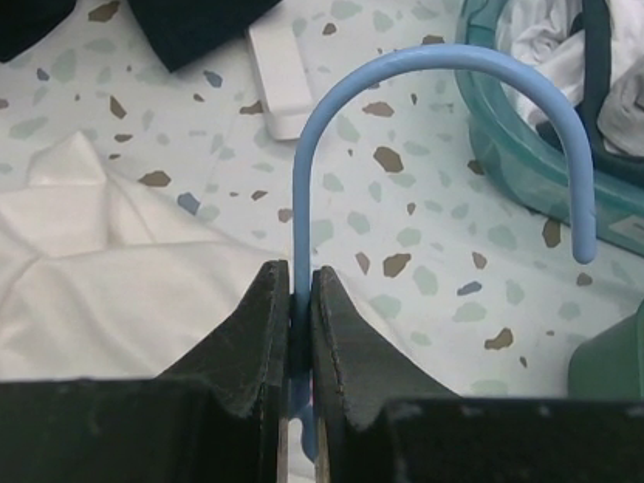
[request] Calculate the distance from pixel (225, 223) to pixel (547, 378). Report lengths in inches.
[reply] I get 8.1 inches.
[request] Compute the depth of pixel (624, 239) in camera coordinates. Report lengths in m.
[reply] Roughly 0.371 metres.
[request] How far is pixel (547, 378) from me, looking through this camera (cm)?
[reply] 35.4 centimetres, roughly.
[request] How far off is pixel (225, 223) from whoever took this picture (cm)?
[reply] The depth is 36.1 centimetres.
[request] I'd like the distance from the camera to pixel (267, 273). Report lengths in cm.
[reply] It's about 13.6 centimetres away.
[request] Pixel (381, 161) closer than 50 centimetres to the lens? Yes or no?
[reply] yes
